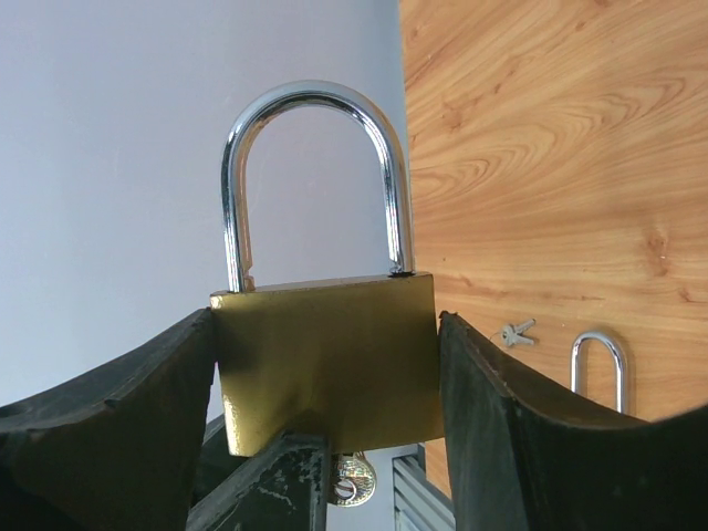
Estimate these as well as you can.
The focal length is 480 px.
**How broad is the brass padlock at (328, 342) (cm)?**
5.5 centimeters.

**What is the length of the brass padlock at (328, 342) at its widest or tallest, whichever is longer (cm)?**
10.8 centimeters.

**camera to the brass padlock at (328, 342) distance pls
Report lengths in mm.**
137 millimeters.

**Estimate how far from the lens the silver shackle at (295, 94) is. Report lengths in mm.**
136 millimeters.

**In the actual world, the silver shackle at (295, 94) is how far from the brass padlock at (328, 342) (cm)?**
7.2 centimeters.

